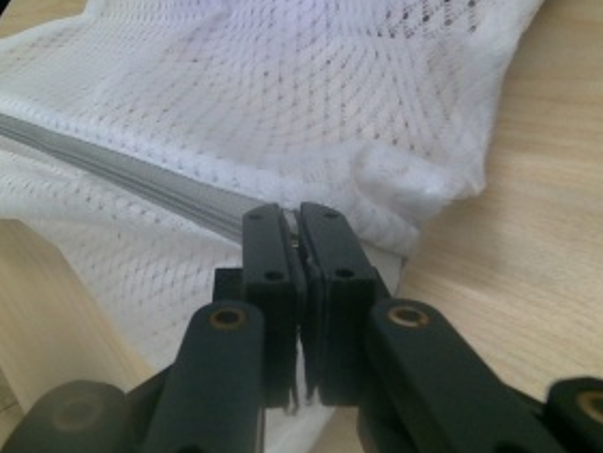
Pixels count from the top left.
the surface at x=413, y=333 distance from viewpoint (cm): 6.7
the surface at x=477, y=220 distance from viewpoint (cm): 15.1
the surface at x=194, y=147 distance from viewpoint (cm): 14.9
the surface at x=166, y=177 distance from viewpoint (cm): 15.0
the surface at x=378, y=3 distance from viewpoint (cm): 17.4
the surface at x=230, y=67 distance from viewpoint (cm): 19.9
